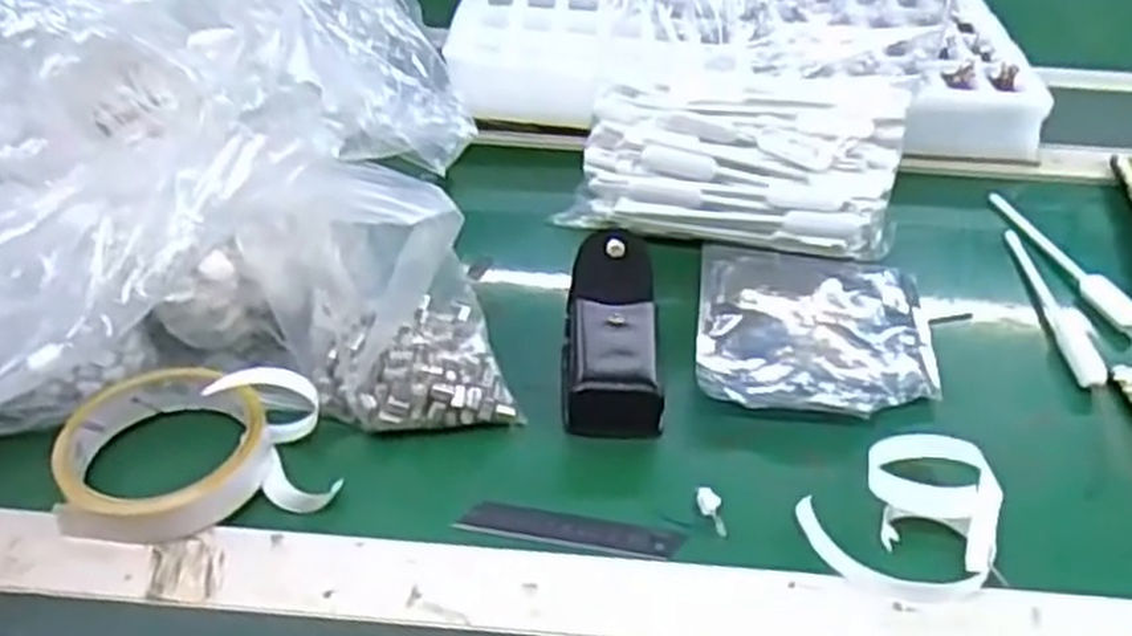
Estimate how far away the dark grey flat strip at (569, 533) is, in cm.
43.6
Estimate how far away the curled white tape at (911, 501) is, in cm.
43.2
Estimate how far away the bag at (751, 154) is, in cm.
59.2
